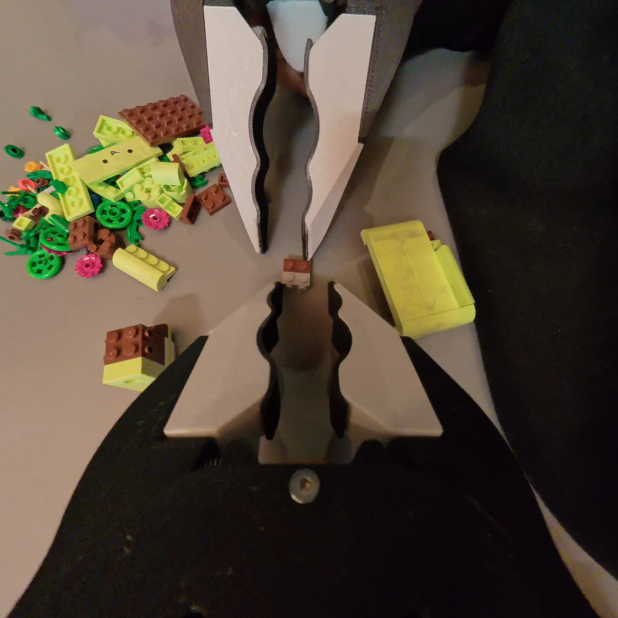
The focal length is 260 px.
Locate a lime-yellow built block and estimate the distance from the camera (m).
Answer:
(421, 277), 0.133 m

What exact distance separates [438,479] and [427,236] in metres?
0.120

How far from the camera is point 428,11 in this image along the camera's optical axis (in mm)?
173

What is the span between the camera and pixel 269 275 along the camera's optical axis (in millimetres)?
160

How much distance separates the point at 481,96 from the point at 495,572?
0.271m

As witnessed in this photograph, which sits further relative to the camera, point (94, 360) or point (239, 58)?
point (94, 360)

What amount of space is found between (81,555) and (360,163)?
21.0 cm

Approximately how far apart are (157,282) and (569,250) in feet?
0.699

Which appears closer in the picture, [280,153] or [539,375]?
[539,375]

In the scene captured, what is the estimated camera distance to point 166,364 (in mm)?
133

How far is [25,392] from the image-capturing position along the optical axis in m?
0.142

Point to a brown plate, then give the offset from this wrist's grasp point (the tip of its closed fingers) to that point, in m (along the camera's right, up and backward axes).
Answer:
[163,118], offset (-0.094, 0.109, -0.016)

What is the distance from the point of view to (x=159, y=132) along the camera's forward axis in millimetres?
164

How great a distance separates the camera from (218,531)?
44 mm

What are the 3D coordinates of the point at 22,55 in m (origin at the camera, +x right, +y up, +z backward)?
(-0.214, 0.190, -0.194)

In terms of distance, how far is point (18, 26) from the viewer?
0.657 ft

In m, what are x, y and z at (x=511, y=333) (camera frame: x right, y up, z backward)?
(0.105, -0.013, -0.134)

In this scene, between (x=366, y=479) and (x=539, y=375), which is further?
(x=539, y=375)

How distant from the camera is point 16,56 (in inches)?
7.64
